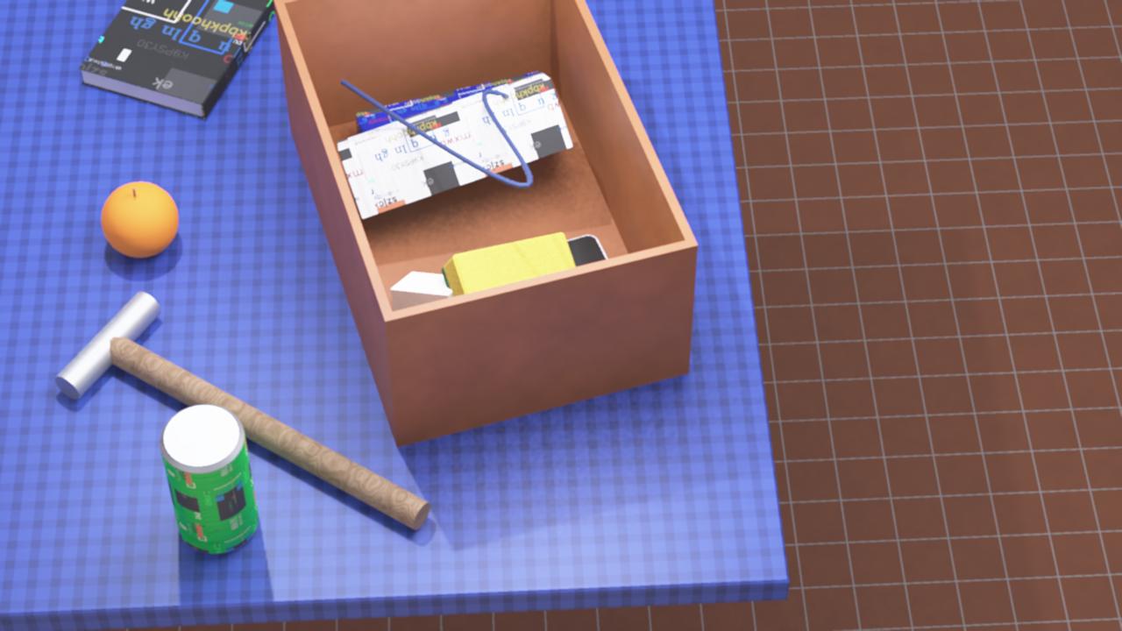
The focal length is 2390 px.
Pixel <549, 301> appears at a camera distance of 192 centimetres.
Measured point to point, the box at <465, 128> and the hammer at <254, 421> are 32 centimetres apart.
From the lens, the can at <209, 478> is about 185 centimetres away.
The distance between the lens and the hammer at <254, 421> is 199 centimetres.
The depth of the box at <465, 128> is 209 centimetres.
Ranking pixel <1000, 359> and pixel <480, 591> by depth, the farther comes out as pixel <1000, 359>.
